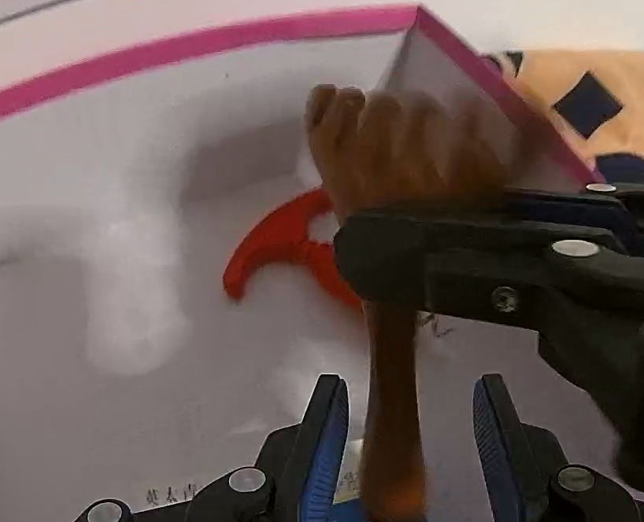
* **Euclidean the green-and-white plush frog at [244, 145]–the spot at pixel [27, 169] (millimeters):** Green-and-white plush frog not found.
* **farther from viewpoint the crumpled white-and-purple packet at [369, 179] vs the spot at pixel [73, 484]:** Not in frame.
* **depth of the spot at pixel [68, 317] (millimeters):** 227
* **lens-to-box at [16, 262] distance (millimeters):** 241
